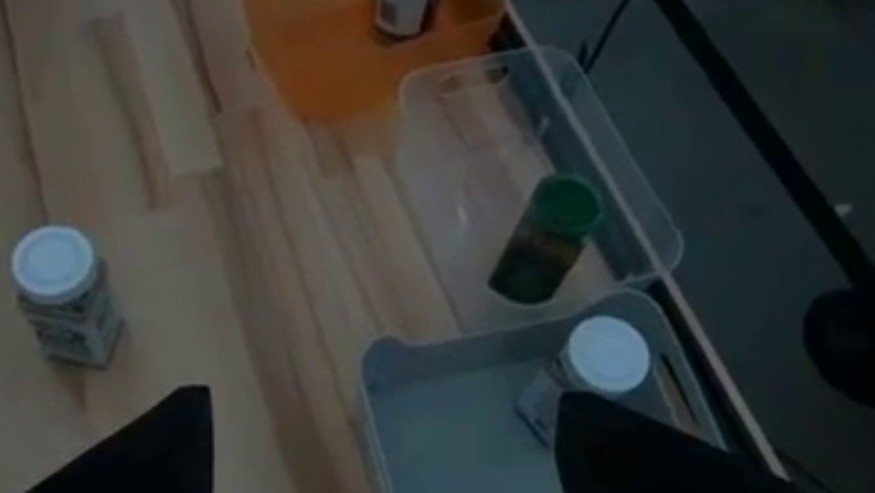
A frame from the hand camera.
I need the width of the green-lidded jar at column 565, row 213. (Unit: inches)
Maybe 1.7 inches.
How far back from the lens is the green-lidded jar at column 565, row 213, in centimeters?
Roughly 48.2 centimeters from the viewpoint.
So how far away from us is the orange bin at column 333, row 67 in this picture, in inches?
It's roughly 26.0 inches from the lens.
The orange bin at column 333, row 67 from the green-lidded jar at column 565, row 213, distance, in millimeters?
About 261 millimeters apart.
